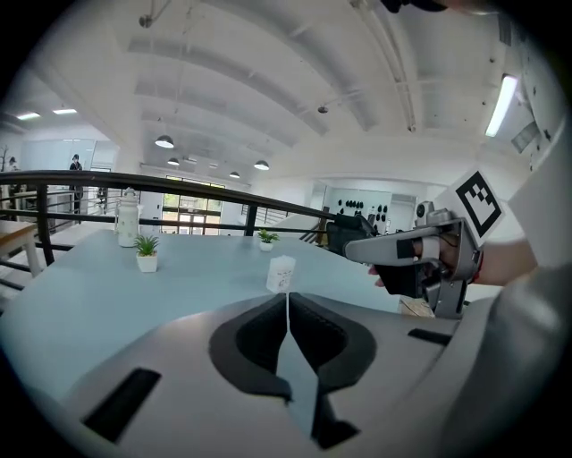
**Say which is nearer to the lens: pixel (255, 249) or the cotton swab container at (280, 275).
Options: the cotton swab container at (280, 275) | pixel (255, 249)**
the cotton swab container at (280, 275)

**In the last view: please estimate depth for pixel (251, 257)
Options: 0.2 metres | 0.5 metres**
0.5 metres

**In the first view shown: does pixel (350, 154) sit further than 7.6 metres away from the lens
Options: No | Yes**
No

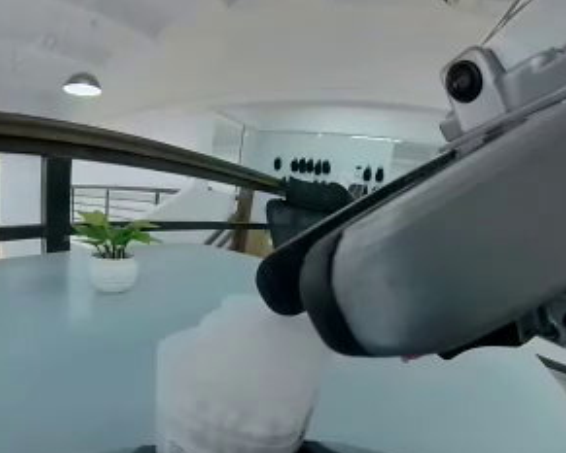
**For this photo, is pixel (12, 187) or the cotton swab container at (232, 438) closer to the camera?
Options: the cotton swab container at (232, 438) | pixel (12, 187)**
the cotton swab container at (232, 438)

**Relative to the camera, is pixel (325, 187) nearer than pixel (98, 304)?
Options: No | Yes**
No

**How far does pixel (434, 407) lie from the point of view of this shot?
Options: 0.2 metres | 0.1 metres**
0.2 metres

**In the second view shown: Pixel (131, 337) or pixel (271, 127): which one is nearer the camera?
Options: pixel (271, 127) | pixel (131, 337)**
pixel (131, 337)

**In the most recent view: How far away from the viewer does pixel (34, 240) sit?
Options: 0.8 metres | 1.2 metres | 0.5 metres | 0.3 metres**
0.5 metres

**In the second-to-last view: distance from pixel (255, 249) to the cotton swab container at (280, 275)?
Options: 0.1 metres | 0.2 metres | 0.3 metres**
0.3 metres

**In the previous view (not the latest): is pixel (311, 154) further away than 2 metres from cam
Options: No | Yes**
Yes

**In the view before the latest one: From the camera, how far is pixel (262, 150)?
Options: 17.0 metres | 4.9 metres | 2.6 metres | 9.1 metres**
4.9 metres

